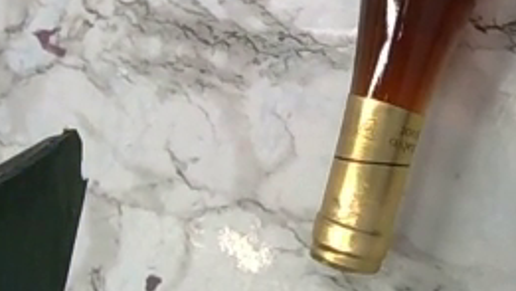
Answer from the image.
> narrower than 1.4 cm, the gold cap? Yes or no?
No
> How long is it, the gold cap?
6.1 cm
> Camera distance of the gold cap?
27.9 cm
